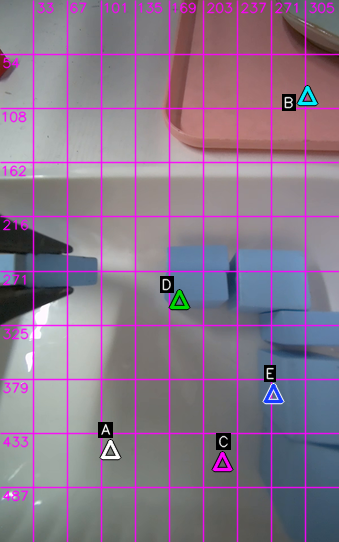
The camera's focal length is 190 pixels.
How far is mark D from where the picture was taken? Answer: 9.2 cm
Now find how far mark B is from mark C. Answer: 26.5 cm
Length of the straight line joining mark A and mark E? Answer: 8.6 cm
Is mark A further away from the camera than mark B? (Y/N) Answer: N
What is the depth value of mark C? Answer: 9.6 cm
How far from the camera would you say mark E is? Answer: 8.7 cm
